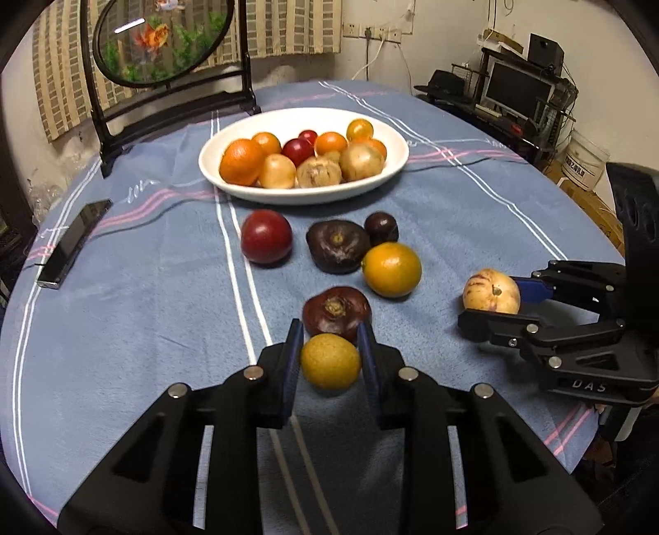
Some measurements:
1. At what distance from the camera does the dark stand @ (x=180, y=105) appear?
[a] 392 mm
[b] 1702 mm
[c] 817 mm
[a]
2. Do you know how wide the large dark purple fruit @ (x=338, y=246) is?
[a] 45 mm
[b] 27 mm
[a]
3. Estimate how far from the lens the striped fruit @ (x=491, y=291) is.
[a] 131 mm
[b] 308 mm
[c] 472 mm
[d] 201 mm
[a]
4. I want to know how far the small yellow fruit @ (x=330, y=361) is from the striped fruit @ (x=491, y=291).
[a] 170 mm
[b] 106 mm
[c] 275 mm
[b]
